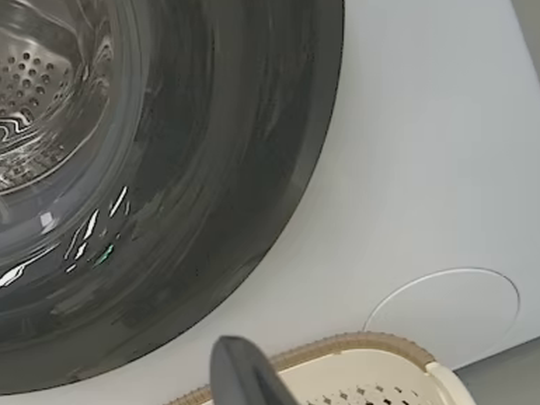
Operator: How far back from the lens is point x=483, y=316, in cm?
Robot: 55.2 cm
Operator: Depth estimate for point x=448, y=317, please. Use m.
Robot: 0.548 m
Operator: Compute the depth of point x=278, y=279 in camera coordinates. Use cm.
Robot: 49.7 cm
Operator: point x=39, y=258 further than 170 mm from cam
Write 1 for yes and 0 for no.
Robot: 1
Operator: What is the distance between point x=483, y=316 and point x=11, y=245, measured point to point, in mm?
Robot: 334 mm
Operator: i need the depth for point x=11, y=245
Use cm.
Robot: 44.2 cm
